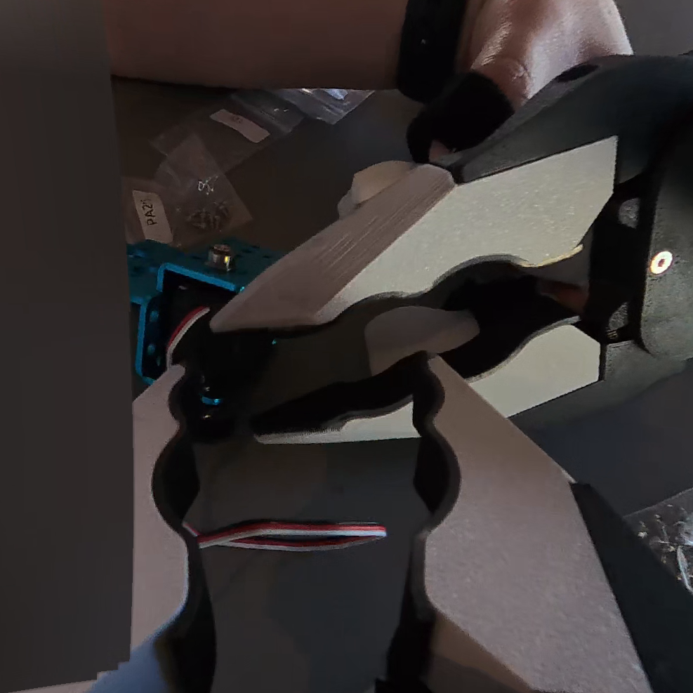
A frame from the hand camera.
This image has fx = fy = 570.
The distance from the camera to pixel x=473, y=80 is 159mm.
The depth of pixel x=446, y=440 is 102mm.
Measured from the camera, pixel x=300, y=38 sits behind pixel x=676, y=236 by 95mm.
